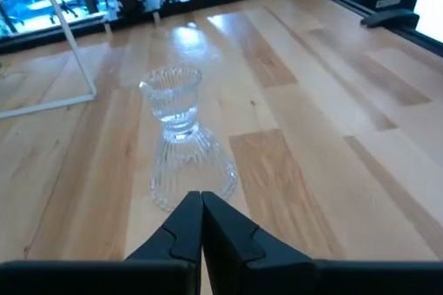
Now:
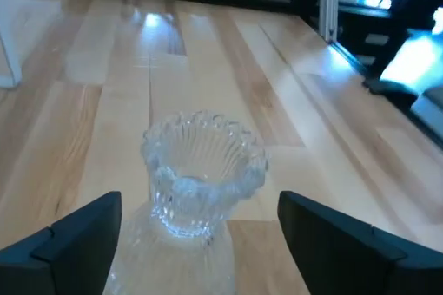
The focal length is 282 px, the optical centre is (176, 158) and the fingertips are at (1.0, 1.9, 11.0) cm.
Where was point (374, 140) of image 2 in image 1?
[363, 62]
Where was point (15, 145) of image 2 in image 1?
[97, 129]
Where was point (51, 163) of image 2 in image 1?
[119, 132]
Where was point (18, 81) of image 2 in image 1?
[95, 95]
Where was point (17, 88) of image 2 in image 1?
[94, 99]
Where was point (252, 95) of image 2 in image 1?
[255, 59]
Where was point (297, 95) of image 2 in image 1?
[295, 49]
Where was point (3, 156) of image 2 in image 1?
[91, 135]
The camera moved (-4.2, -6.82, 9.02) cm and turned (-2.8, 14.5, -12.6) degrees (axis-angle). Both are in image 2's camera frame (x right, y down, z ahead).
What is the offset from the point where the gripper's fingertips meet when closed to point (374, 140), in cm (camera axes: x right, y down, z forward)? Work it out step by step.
Same point in image 1: (363, 62)
Lens distortion: small
Corrected for the turn = (363, 62) rotated by (2.8, -14.5, 12.6) degrees = (291, 91)
Parallax in x = 291 - 374 = -83 px
Pixels from centre = 291 - 176 = 115 px
Depth = (focal length * move right - pixels from centre * move ahead) / parallax = (282 * (-4.2) - 115 * 9.02) / (-83) = (-1184.4 - 1037.3) / (-83) = -2221.7 / (-83) = 26.8 cm
Right of the camera: about 19.1 cm
Down from the camera: about -1.6 cm
From the fingertips = (right, down, depth) - fingertips = (19.1, -1.6, 26.8) - (1.0, 1.9, 11.0) = (18.1, -3.5, 15.8) cm
Between the fingers? no
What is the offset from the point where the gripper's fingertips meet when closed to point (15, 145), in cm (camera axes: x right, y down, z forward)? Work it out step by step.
Same point in image 1: (97, 129)
Lens distortion: small
Corrected for the turn = (97, 129) rotated by (2.8, -14.5, 12.6) degrees = (23, 84)
Parallax in y = 84 - 145 = -61 px
Pixels from centre = 84 - 158 = -74 px
Depth = (focal length * move down - pixels from centre * move ahead) / parallax = (282 * (-6.82) - (-74) * 9.02) / (-61) = (-1923.24 - (-667.48)) / (-61) = -1255.76 / (-61) = 20.6 cm
Right of the camera = (x - centre x) * depth / focal length = (15 - 176) * 20.6 / 282 = -11.8 cm
Down from the camera = (y - centre y) * depth / focal length = (145 - 158) * 20.6 / 282 = -0.9 cm
From the fingertips = (right, down, depth) - fingertips = (-11.8, -0.9, 20.6) - (1.0, 1.9, 11.0) = (-12.8, -2.8, 9.6) cm
Between the fingers? no
